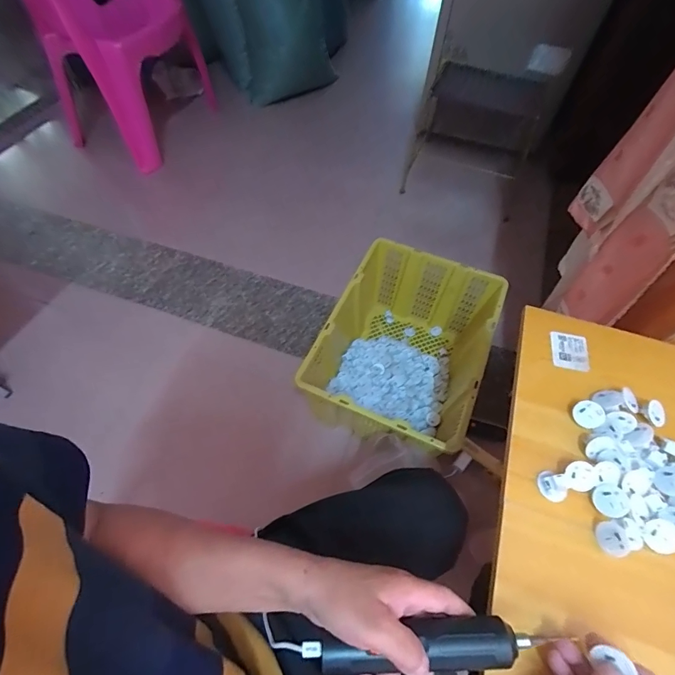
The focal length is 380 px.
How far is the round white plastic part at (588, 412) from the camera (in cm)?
47.4
